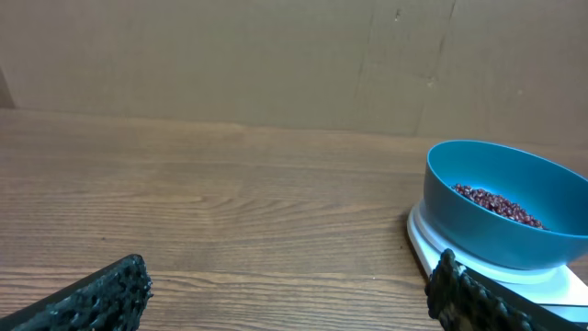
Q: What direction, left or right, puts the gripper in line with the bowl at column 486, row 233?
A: Right
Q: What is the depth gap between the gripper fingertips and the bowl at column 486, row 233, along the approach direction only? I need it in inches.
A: 5.3 in
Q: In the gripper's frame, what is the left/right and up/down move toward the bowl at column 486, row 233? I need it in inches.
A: 6.6 in right and 3.7 in down
